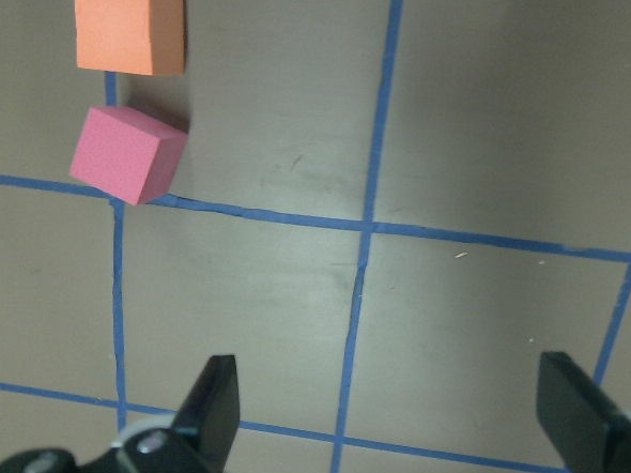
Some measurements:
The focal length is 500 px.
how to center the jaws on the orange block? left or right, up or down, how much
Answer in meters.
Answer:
Left: 0.175 metres; up: 0.148 metres
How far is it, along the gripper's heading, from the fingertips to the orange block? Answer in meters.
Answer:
Around 0.230 metres
